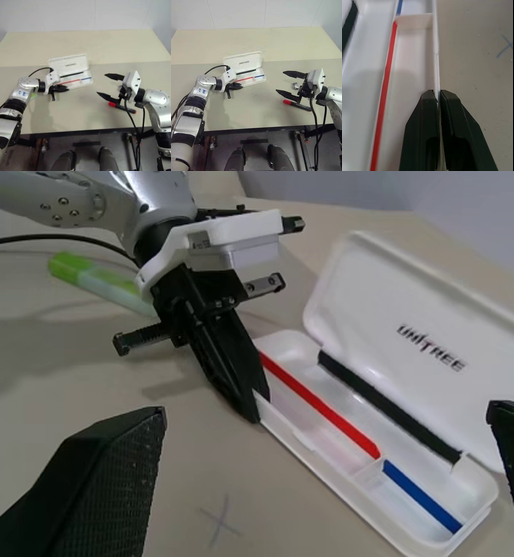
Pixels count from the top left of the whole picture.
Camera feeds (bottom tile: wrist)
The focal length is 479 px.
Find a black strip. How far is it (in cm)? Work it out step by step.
Position in the image: (387, 411)
Edge pixels: (319, 356), (457, 460)
Size in pixels = sqrt((457 - 319)^2 + (460 - 356)^2) = 173 px
True size: about 12.6 cm
Distance from the camera = focal length * true size / size in pixels = 479 * 12.6 / 173 = 34.9 cm
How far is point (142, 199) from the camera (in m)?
0.30
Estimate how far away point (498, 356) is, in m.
0.31
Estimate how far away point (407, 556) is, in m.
0.25
